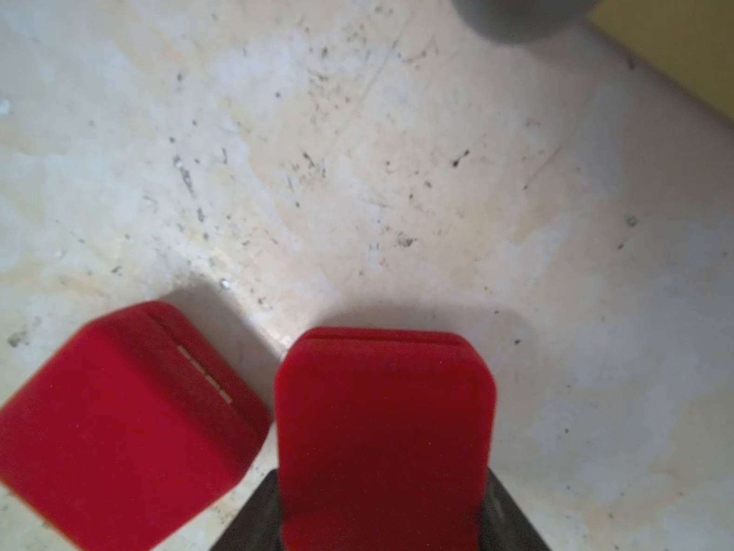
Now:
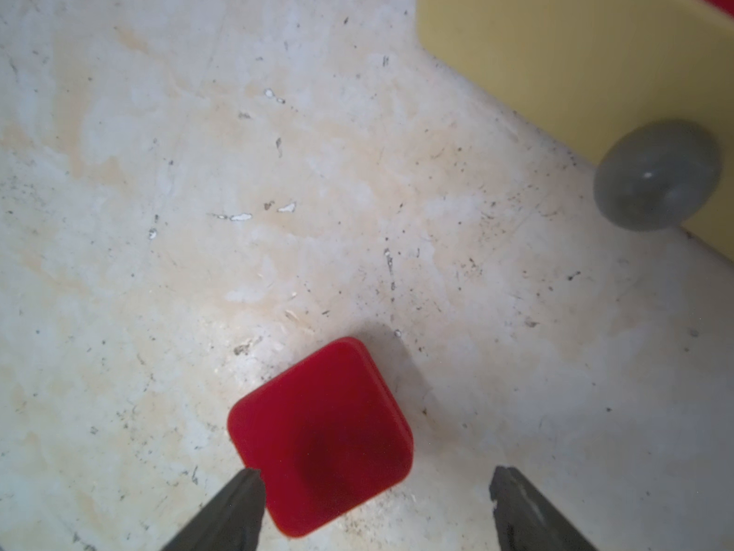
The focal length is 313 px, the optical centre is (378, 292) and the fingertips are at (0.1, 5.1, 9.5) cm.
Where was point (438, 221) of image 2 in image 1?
[243, 96]
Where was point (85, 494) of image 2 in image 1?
out of view
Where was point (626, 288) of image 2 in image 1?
[538, 166]
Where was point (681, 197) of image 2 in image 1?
out of view
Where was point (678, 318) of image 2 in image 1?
[612, 201]
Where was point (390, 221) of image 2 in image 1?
[169, 107]
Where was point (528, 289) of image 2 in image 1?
[395, 189]
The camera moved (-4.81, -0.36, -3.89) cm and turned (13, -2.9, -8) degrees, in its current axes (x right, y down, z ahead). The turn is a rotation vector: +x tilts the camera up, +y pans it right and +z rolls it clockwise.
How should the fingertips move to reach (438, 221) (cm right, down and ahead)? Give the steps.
In image 1: (243, 96)
Lens distortion: small
Corrected for the turn = (243, 96) rotated by (-13, 2.9, 8) degrees = (295, 173)
Parallax in x = 295 − 438 = -143 px
Pixels from centre = 295 − 378 = -83 px
Depth = (focal length × move right − pixels from centre × move ahead) ÷ parallax = (313 × (-4.81) − (-83) × (-3.89)) ÷ (-143) = (-1505.53 − 322.87) ÷ (-143) = -1828.4 ÷ (-143) = 12.8 cm
Right of the camera ≈ 2.4 cm
Down from the camera ≈ -2.7 cm
Offset = (right, down, depth) − fingertips = (2.4, -2.7, 12.8) − (0.1, 5.1, 9.5) = (2.3, -7.8, 3.3) cm
Would closing now pinch that exact spot? no
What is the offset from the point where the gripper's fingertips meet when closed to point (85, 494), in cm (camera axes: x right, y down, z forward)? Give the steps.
In image 1: out of view, so can't triangulate
Depth by eye ≈ 14.6 cm
Right of the camera ≈ -13.7 cm
Down from the camera ≈ 8.8 cm
Offset = (right, down, depth) − fingertips = (-13.7, 8.8, 14.6) − (0.1, 5.1, 9.5) = (-13.8, 3.7, 5.1) cm
Would closing now pinch that exact spot? no
